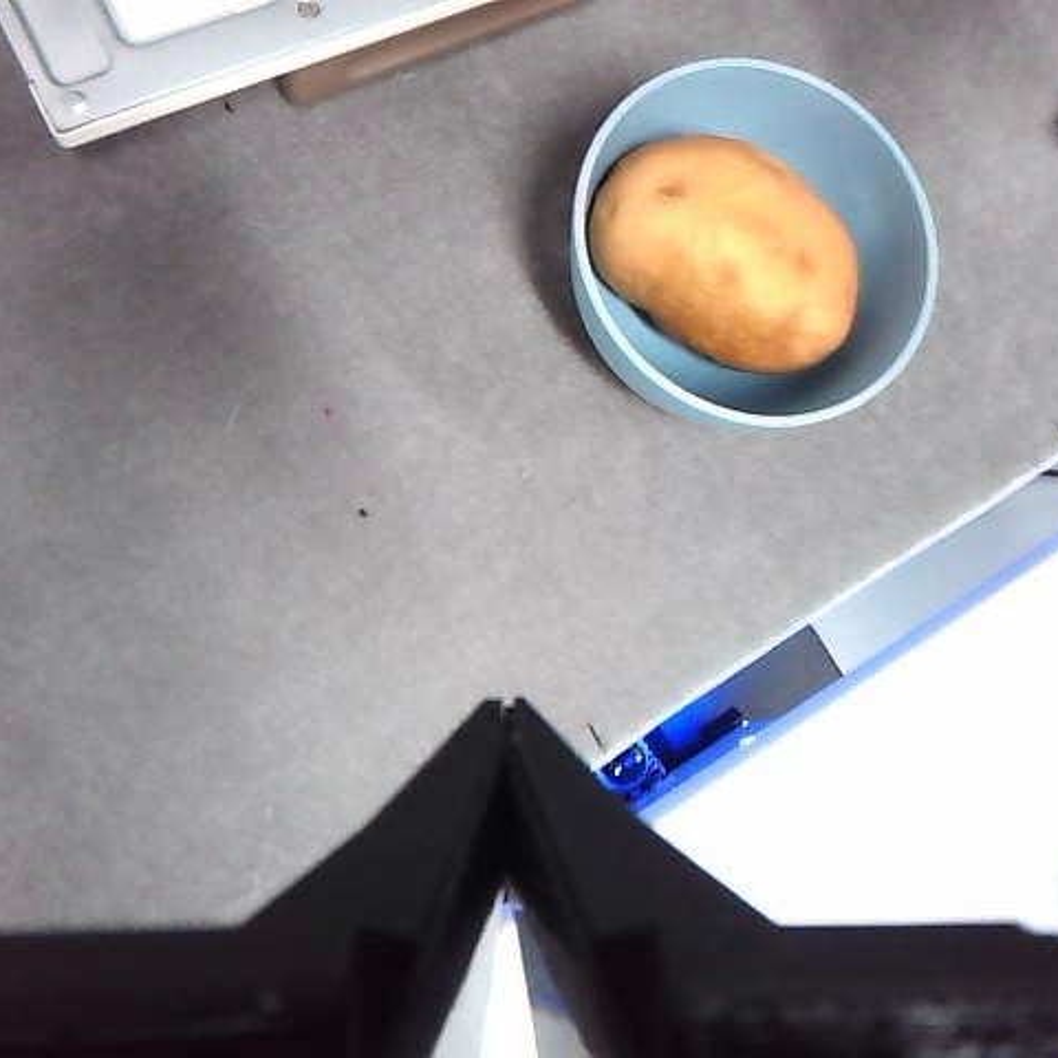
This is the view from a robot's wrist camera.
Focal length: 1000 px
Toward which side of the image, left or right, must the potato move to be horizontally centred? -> left
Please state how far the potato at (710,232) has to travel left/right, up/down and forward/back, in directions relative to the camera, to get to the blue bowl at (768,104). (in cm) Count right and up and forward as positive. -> (2.5, 5.1, 2.8)
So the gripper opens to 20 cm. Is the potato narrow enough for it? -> Yes
